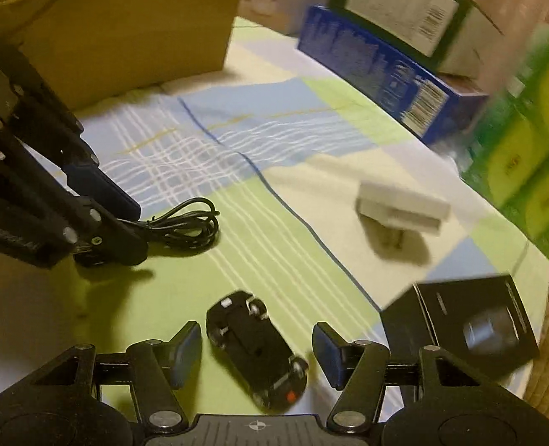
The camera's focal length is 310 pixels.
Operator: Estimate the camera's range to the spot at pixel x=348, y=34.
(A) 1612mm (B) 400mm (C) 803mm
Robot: B
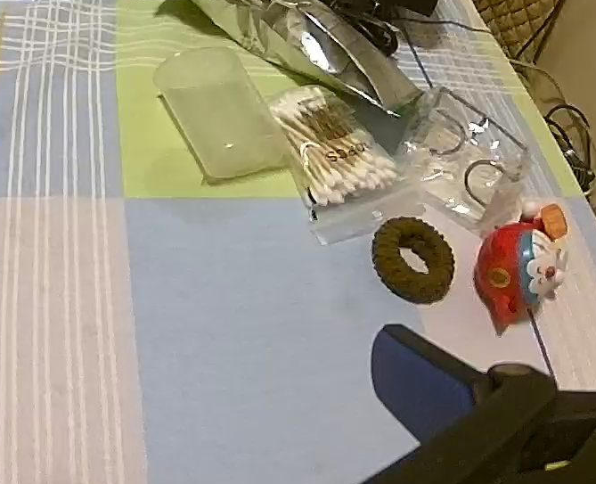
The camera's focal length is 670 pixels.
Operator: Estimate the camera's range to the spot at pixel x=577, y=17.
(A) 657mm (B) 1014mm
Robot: B
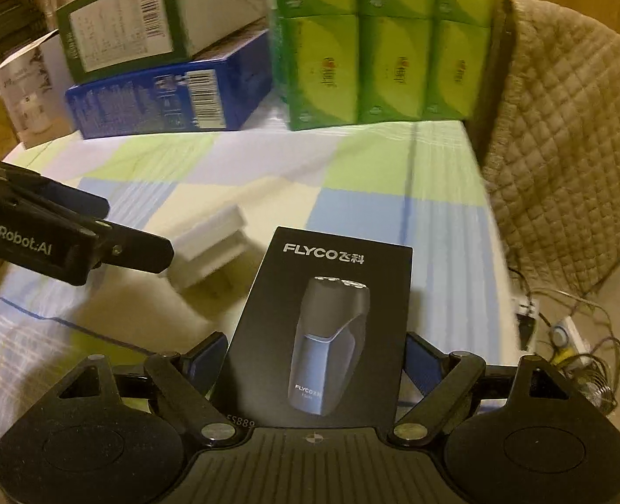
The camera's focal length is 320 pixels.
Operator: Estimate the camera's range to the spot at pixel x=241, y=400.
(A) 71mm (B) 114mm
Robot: B
